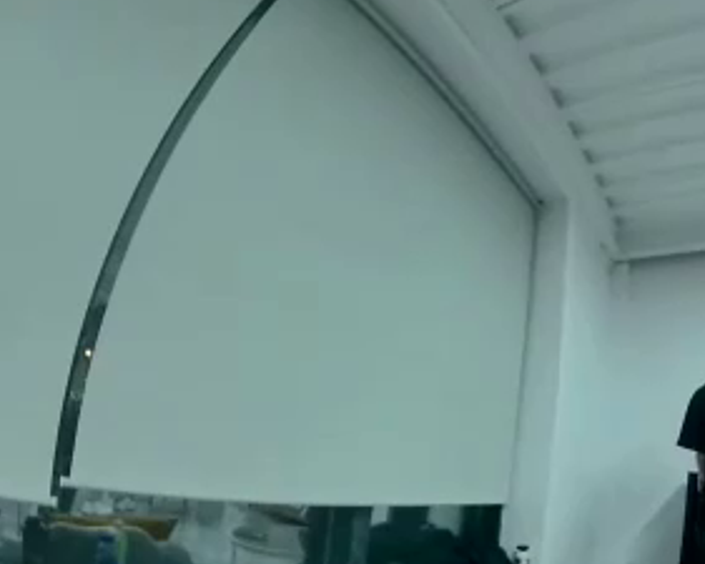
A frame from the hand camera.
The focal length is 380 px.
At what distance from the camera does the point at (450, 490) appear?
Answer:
1231 mm
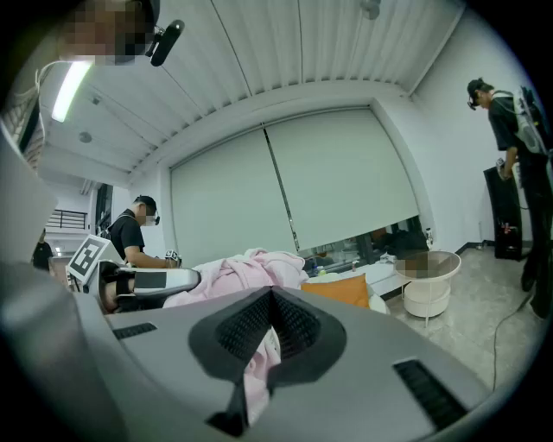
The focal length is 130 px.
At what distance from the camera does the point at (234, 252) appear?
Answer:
1499 mm
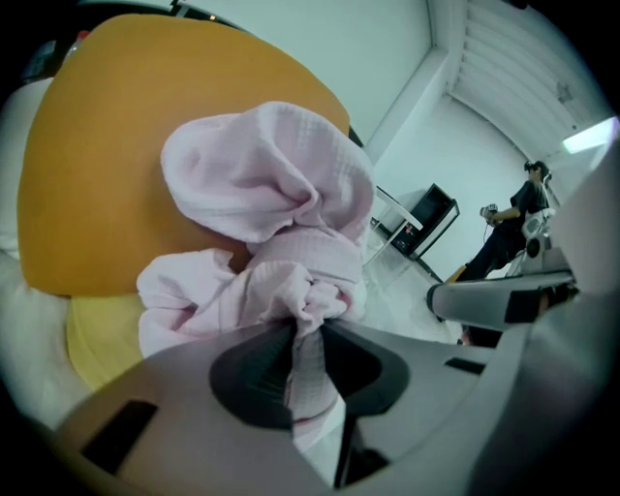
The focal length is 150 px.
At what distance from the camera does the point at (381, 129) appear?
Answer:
1131 mm
